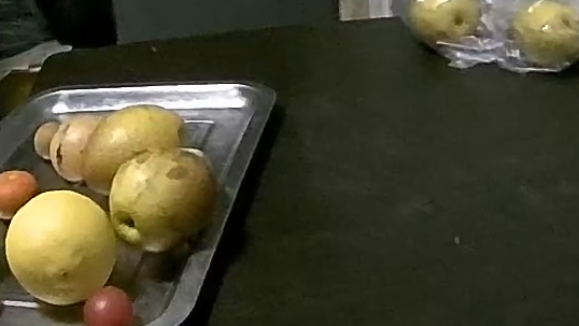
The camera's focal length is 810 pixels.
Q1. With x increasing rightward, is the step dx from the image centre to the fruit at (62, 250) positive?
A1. No.

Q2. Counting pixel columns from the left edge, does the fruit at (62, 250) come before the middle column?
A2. Yes.

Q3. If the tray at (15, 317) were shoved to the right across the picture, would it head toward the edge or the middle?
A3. The middle.

